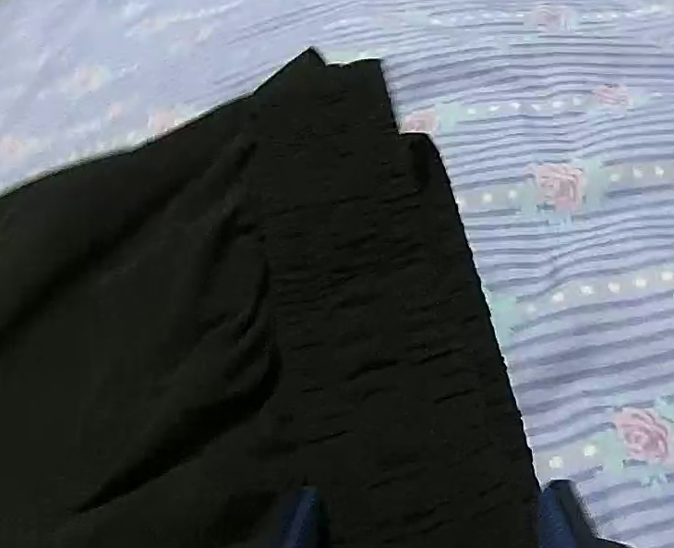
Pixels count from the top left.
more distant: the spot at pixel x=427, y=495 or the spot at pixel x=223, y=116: The spot at pixel x=223, y=116.
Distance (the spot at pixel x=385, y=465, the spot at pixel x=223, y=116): 17.4 centimetres.
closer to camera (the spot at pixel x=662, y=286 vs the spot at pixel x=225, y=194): The spot at pixel x=662, y=286.
